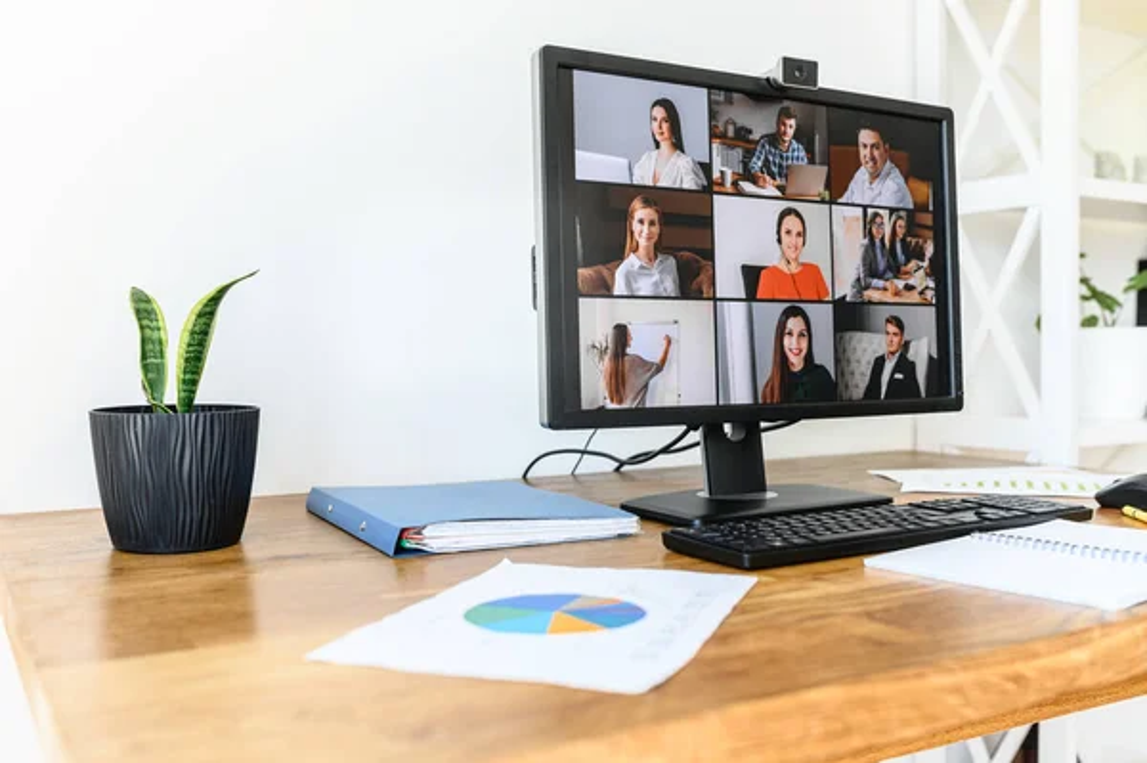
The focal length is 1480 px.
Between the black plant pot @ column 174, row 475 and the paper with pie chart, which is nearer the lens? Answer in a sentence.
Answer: Of the paper with pie chart and the black plant pot @ column 174, row 475, the shallower in depth is the paper with pie chart.
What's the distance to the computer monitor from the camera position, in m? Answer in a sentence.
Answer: The computer monitor appears at a camera distance of 1.53 m.
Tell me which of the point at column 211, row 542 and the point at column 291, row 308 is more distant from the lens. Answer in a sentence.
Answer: Between the point at column 211, row 542 and the point at column 291, row 308, the greater distance from the camera belongs to the point at column 291, row 308.
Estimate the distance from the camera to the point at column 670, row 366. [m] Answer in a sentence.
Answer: From the lens, the point at column 670, row 366 is about 1.48 m away.
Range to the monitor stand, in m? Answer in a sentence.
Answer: The monitor stand has a depth from the camera of 1.57 m.
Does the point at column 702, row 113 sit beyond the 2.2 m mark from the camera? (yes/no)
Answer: no
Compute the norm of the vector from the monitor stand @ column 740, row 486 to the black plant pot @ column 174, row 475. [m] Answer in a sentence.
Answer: Measured in 3D, the distance from the monitor stand @ column 740, row 486 to the black plant pot @ column 174, row 475 is 0.59 m.
